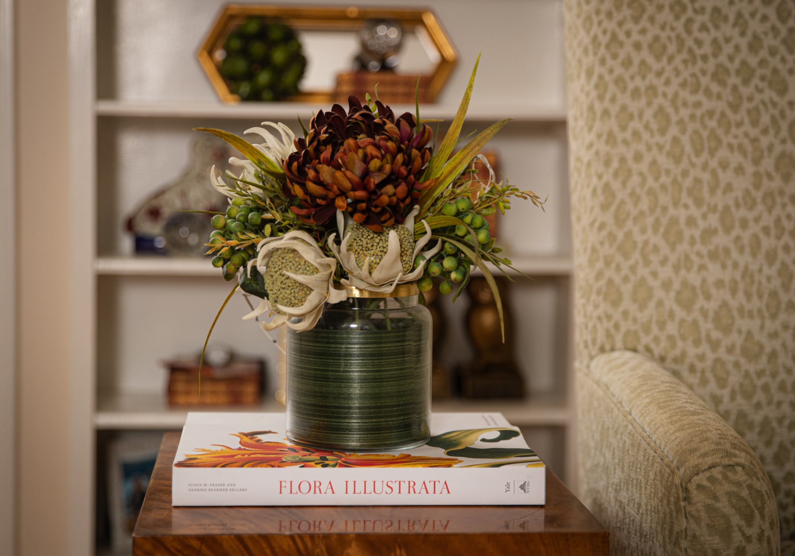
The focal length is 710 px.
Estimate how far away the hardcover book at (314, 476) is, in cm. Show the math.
Edges: (173, 462), (544, 465)
Physical size ~ 34.4 cm
Apparent size = sqrt((544 - 173)**2 + (465 - 462)**2) = 371 px
Depth = focal length * physical size / apparent size = 710 * 34.4 / 371 = 65.8 cm
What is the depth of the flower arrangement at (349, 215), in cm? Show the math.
Edges: (226, 208), (543, 206)
Physical size ~ 30.3 cm
Apparent size = sqrt((543 - 226)**2 + (208 - 206)**2) = 317 px
Depth = focal length * physical size / apparent size = 710 * 30.3 / 317 = 67.9 cm
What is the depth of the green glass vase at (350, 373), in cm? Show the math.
Edges: (359, 295), (359, 450)
Physical size ~ 15.4 cm
Apparent size = 450 - 295 = 155 px
Depth = focal length * physical size / apparent size = 710 * 15.4 / 155 = 70.5 cm
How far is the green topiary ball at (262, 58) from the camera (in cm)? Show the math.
Edges: (220, 64), (306, 64)
Physical size ~ 22.0 cm
Apparent size = 306 - 220 = 86 px
Depth = focal length * physical size / apparent size = 710 * 22.0 / 86 = 181.6 cm
